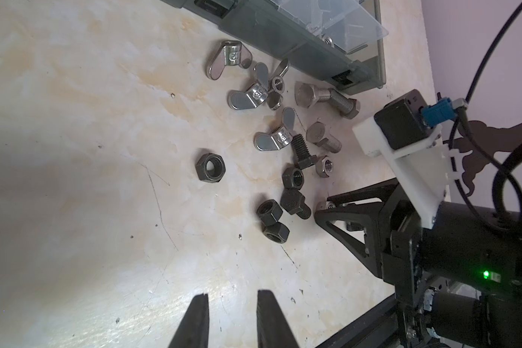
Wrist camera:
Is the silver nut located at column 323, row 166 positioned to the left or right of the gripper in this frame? right
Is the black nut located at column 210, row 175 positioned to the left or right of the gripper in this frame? left
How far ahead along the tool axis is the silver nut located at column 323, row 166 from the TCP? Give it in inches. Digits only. 7.6
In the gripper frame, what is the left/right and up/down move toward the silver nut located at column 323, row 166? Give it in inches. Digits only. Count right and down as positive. 4.2, 1.6
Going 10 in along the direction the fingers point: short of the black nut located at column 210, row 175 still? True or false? false
